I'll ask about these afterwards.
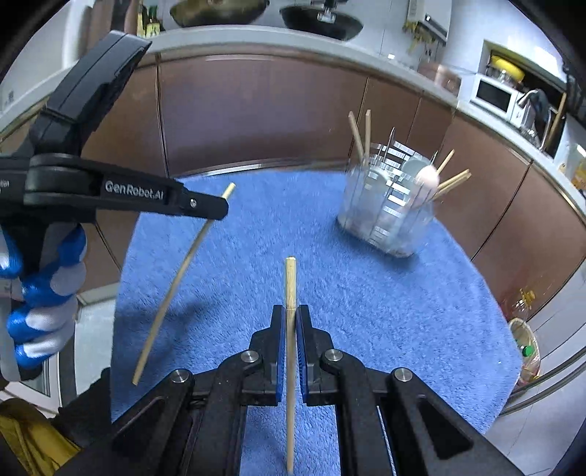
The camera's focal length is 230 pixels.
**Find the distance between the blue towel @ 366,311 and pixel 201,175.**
Around 48.9 centimetres.

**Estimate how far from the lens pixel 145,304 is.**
The depth is 22.8 centimetres.

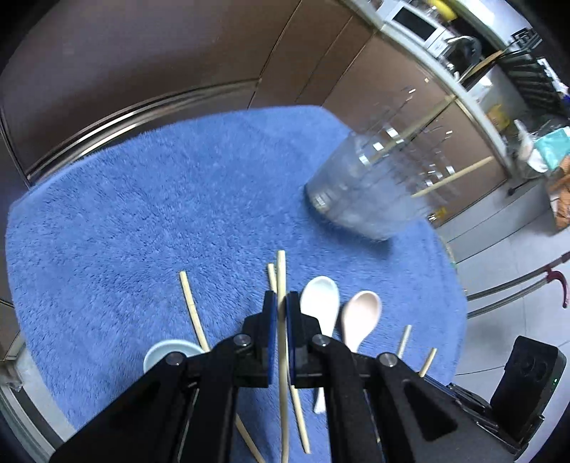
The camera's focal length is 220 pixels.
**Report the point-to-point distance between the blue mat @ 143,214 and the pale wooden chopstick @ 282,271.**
13.6 centimetres

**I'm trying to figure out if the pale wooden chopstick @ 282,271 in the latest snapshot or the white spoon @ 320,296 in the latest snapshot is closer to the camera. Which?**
The closer one is the pale wooden chopstick.

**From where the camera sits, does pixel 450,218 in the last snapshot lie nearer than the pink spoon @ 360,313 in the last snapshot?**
No.

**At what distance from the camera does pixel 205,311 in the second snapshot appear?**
Maybe 16.0 centimetres.

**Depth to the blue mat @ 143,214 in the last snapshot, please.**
The camera is 16.8 centimetres from the blue mat @ 143,214 in the last snapshot.

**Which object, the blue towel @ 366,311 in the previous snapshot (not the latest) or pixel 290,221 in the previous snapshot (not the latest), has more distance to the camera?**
Pixel 290,221 in the previous snapshot (not the latest) is the farther one.

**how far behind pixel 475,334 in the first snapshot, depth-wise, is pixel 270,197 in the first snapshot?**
Around 15.6 centimetres, I think.

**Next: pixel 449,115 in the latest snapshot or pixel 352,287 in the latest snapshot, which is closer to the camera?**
It looks like pixel 352,287 in the latest snapshot is nearer.

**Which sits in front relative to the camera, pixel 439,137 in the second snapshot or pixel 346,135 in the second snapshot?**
Pixel 346,135 in the second snapshot is the nearer one.

